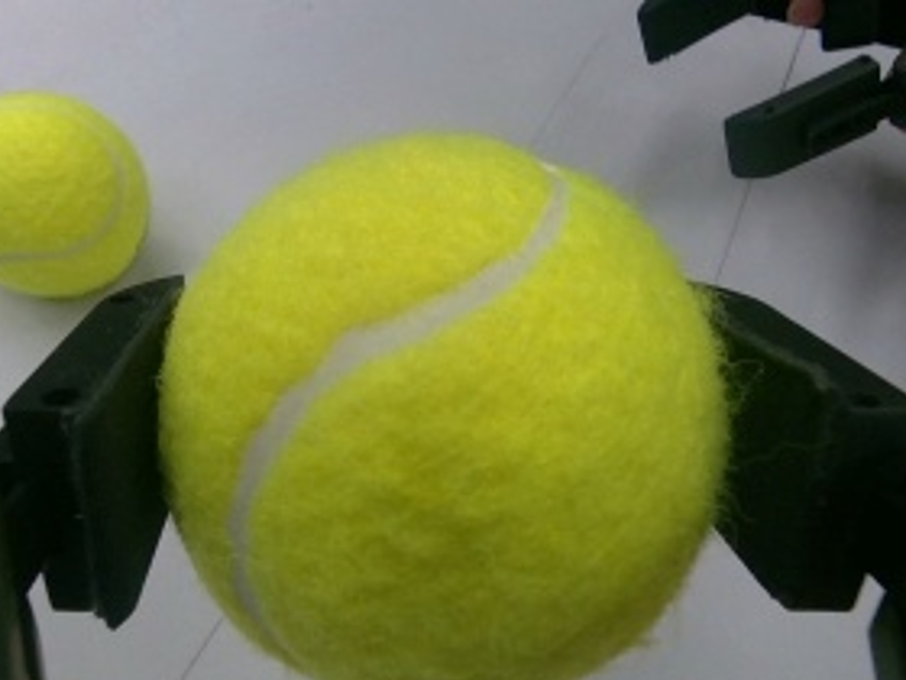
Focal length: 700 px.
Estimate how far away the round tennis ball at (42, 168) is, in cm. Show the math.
Real size ~ 6.3 cm
Opposite edges: (42, 95), (42, 296)
Size in pixels = 296 - 95 = 201 px
Distance = focal length * real size / size in pixels = 700 * 6.3 / 201 = 21.9 cm
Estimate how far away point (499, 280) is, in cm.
6.8
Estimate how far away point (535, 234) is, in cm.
7.1
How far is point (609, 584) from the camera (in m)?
0.07
